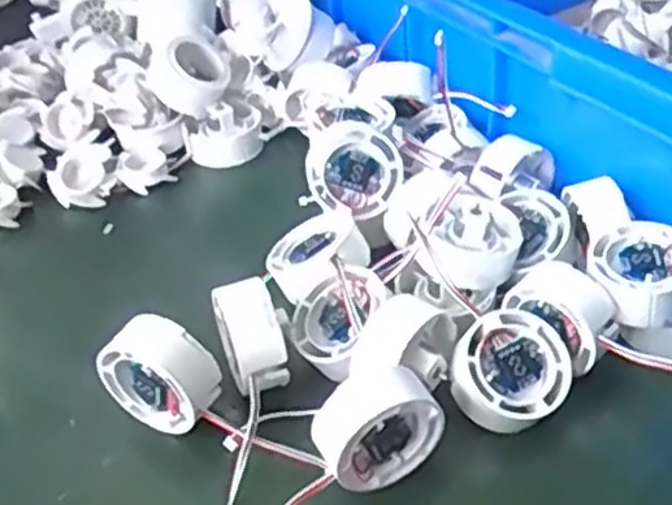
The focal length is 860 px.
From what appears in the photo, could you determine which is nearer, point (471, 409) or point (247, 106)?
point (471, 409)

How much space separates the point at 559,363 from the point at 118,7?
0.462m

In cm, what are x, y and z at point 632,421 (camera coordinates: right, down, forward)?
(14.4, 8.2, 40.8)

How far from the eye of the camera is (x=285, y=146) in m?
0.620

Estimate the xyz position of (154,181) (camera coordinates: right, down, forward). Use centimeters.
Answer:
(-12.1, -4.7, 58.2)

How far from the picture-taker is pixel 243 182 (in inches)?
24.33

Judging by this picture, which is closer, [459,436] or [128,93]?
[459,436]

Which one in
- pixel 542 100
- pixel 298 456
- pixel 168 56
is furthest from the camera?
pixel 168 56

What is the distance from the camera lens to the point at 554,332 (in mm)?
410

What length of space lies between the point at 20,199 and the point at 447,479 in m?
0.339

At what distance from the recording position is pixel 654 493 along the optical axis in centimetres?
37.1

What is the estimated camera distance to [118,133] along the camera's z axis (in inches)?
23.44

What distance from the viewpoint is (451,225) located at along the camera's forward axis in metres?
0.450

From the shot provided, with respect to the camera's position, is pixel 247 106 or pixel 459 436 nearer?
pixel 459 436

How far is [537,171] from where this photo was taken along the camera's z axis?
52.4 cm

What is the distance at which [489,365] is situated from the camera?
397 mm

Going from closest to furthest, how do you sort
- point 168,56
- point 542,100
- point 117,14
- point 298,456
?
1. point 298,456
2. point 542,100
3. point 168,56
4. point 117,14

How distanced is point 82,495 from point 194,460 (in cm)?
5.1

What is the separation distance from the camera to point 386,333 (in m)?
0.389

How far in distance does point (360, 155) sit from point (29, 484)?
241 mm

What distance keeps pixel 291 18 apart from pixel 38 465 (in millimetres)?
375

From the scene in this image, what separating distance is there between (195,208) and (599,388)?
0.304m

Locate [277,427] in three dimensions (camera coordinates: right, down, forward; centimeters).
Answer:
(-2.8, 8.3, 41.1)
